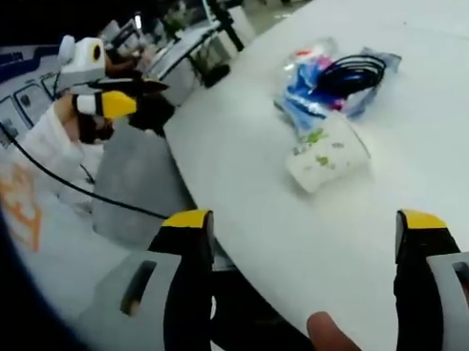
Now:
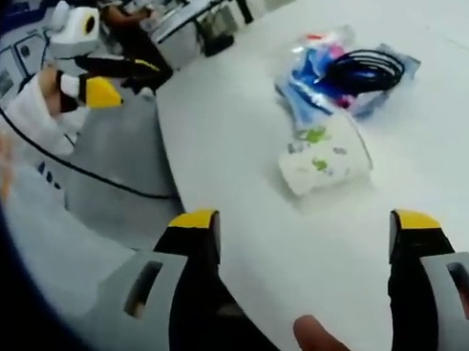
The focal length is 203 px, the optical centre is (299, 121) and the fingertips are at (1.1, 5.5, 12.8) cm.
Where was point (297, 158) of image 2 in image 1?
[302, 158]
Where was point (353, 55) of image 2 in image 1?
[340, 63]
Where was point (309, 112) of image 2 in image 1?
[307, 120]
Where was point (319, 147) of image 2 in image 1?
[320, 145]
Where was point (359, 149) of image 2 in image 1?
[355, 142]
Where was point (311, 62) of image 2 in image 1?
[303, 76]
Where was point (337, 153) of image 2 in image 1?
[335, 147]
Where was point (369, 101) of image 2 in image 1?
[360, 101]
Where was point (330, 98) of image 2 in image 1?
[324, 105]
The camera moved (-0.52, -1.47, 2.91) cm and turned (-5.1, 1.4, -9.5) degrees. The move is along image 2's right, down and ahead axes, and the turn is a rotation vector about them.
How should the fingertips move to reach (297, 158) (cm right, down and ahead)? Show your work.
Match in image 1: (302, 158)
Lens distortion: small
Corrected for the turn = (302, 158) rotated by (5.1, -1.4, 9.5) degrees = (292, 139)
Shift in y = 139 − 158 = -19 px
Pixels from centre = 139 − 121 = 18 px
Depth = (focal length × move down − pixels from centre × move ahead) / shift = (203 × (-1.47) − 18 × 2.91) / (-19) = (-298.41 − 52.38) / (-19) = -350.79 / (-19) = 18.5 cm
Right of the camera = (x − centre x) × depth / focal length = (297 − 299) × 18.5 / 203 = -0.2 cm
Down from the camera = (y − centre y) × depth / focal length = (158 − 121) × 18.5 / 203 = 3.4 cm
From the fingertips = (right, down, depth) − fingertips = (-0.2, 3.4, 18.5) − (1.1, 5.5, 12.8) = (-1.3, -2.1, 5.7) cm
Would closing now pinch that exact spot? no
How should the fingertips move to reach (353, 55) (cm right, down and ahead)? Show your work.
Match in image 1: (340, 63)
Lens distortion: small
Corrected for the turn = (340, 63) rotated by (5.1, -1.4, 9.5) degrees = (347, 51)
Shift in x = 347 − 353 = -6 px, too small to triangulate
Depth ≈ 30.6 cm
Right of the camera ≈ 8.7 cm
Down from the camera ≈ -10.6 cm
From the fingertips = (right, down, depth) − fingertips = (8.7, -10.6, 30.6) − (1.1, 5.5, 12.8) = (7.6, -16.1, 17.8) cm
Would closing now pinch that exact spot? no
